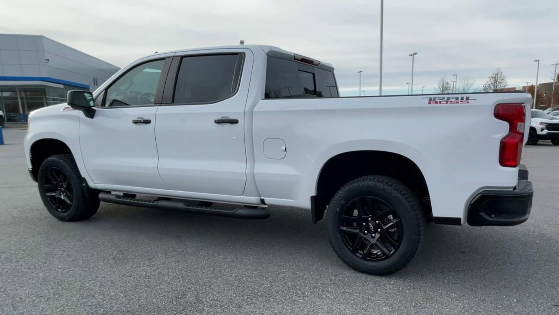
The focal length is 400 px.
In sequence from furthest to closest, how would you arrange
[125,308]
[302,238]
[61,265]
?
1. [302,238]
2. [61,265]
3. [125,308]

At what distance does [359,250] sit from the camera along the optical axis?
3.40m

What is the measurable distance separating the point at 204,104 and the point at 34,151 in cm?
277

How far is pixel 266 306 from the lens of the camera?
2.85 metres

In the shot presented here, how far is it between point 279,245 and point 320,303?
4.20ft

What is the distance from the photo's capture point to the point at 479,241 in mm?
4227

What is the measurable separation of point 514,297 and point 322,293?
1.44 metres

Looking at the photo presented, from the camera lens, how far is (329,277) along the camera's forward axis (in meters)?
3.34

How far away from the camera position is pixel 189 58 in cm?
413

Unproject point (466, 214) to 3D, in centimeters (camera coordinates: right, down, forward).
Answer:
(140, 42, 298)

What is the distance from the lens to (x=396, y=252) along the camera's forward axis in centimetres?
320

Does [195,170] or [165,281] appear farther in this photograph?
[195,170]

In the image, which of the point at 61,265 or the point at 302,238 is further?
the point at 302,238

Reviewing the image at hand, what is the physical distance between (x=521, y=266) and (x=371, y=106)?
204 centimetres

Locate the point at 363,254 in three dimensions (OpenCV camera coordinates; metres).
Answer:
(0.71, 0.82, 3.36)

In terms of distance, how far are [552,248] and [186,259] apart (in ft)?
11.9

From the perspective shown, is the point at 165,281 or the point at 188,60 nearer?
the point at 165,281

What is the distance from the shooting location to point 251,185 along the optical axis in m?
3.68

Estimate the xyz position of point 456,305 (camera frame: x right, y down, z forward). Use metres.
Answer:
(1.28, 1.07, 2.87)

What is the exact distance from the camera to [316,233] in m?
4.50

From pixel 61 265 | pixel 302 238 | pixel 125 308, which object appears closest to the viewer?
pixel 125 308

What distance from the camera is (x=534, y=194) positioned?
6389mm

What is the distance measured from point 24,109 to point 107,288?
1709 inches
